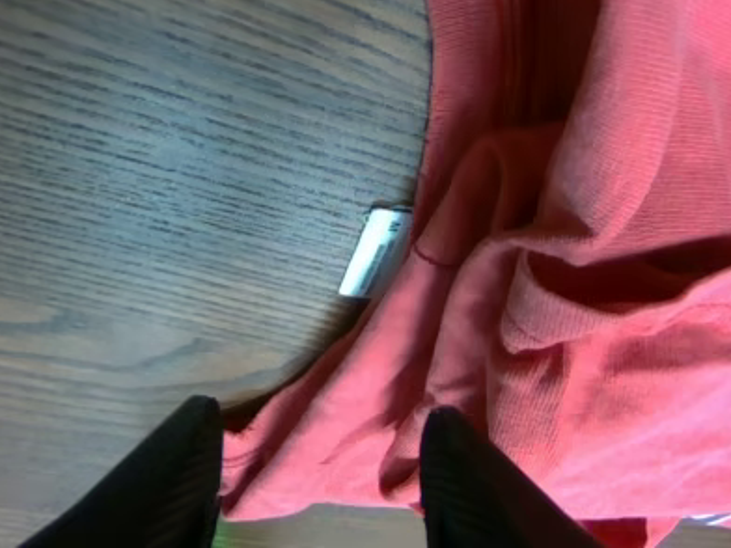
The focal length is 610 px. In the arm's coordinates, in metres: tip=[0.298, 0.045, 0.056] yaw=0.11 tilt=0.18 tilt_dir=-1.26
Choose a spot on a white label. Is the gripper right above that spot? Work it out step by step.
White label: at (381, 248)
Going straight down, the gripper lands at: (313, 190)
Gap right in the picture ~ 0.018 m
Gap up in the picture ~ -0.018 m
Picture right, in the arm's axes = (cos(yaw), sin(yaw)) = (cos(0.11), sin(0.11)) = (0.994, 0.110)
Picture up, in the arm's axes = (-sin(yaw), cos(yaw)) = (-0.110, 0.994)
Move = gap right * picture right + gap up * picture up = 0.018 * (0.994, 0.110) + (-0.018) * (-0.110, 0.994) = (0.020, -0.016) m
Target = tip + move = (0.298, 0.045) + (0.020, -0.016) = (0.318, 0.029) m
Length of the move = sqrt(0.020**2 + (-0.016)**2) = 0.026 m
Lined up (within 0.02 m)? 0.026 >= 0.02, so no
